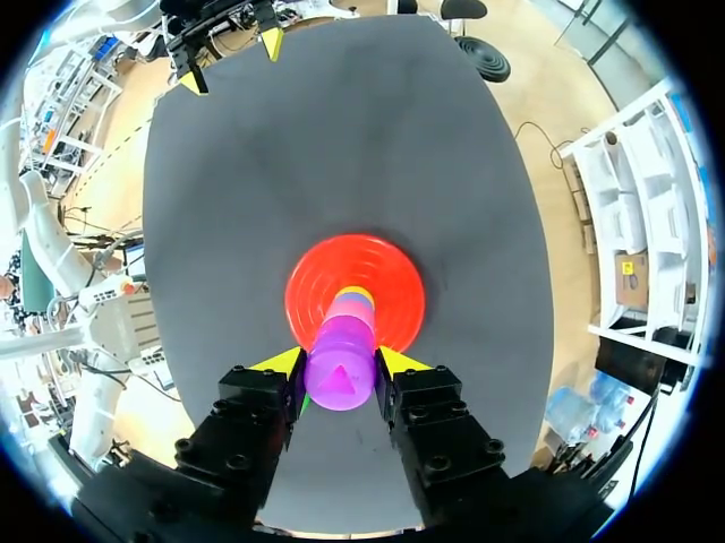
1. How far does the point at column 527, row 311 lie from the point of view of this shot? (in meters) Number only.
0.271
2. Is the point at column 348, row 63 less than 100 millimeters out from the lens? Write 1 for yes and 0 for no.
0
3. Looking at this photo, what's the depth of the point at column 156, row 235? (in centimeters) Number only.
33.4
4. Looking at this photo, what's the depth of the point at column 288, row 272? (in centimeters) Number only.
30.6
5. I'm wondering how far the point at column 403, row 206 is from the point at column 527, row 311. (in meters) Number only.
0.236
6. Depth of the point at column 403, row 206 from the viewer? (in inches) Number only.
11.5
